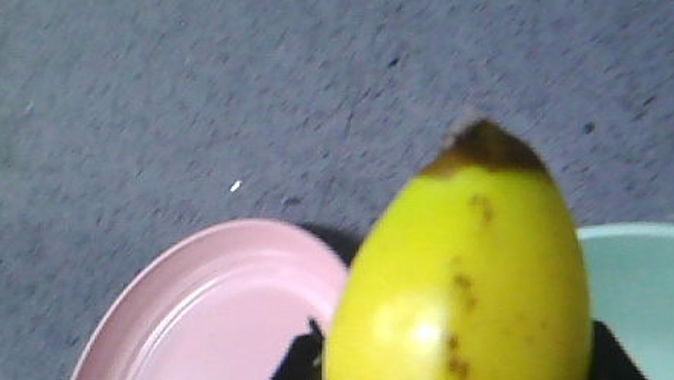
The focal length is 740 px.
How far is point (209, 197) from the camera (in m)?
0.461
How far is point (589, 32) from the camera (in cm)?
37.8
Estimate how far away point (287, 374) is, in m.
0.095
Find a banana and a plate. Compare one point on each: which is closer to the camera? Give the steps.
Banana: at (455, 363), depth ≈ 8.2 cm
Plate: at (185, 351), depth ≈ 41.2 cm
Comparison: 8.2 < 41.2
Closer: banana
